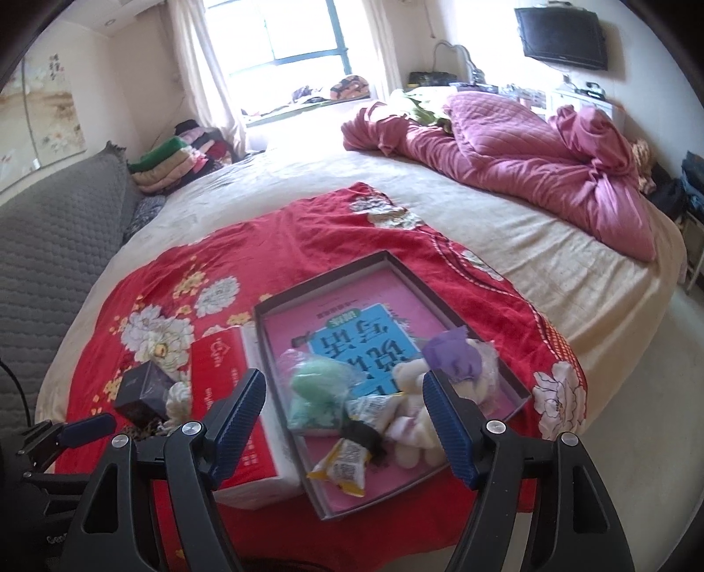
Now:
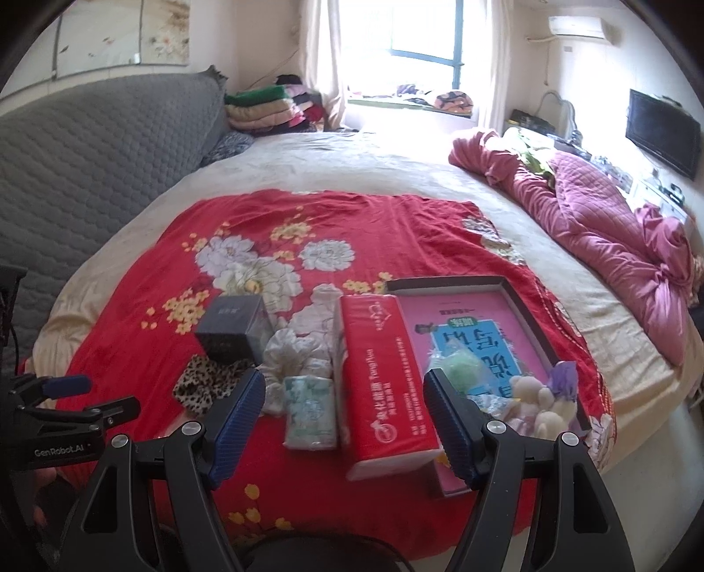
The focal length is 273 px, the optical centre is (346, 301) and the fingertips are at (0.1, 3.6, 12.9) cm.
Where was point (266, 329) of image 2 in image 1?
[168, 387]
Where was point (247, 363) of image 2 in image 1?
[156, 421]
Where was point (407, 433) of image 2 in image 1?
[239, 464]
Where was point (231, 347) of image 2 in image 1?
[141, 412]
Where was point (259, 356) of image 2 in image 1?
[164, 413]
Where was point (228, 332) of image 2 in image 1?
[130, 401]
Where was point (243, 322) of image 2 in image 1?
[139, 389]
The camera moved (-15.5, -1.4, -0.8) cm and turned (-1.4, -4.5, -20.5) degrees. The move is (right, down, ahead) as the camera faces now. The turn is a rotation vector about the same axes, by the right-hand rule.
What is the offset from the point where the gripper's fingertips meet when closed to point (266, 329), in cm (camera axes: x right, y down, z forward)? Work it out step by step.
Match in image 1: (168, 387)
Lens distortion: too large to triangulate
Estimated depth ≈ 35.3 cm
Right of the camera ≈ -10.8 cm
Down from the camera ≈ 3.8 cm
Offset = (right, down, depth) − fingertips = (-10.8, 3.8, 35.3) − (0.1, 3.6, 12.9) = (-10.9, 0.2, 22.4) cm
Between the fingers? no
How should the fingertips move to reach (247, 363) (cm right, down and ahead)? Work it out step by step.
Match in image 1: (156, 421)
Lens distortion: too large to triangulate
Estimated depth ≈ 31.0 cm
Right of the camera ≈ -12.1 cm
Down from the camera ≈ 7.5 cm
Offset = (right, down, depth) − fingertips = (-12.1, 7.5, 31.0) − (0.1, 3.6, 12.9) = (-12.2, 3.9, 18.1) cm
Between the fingers? no
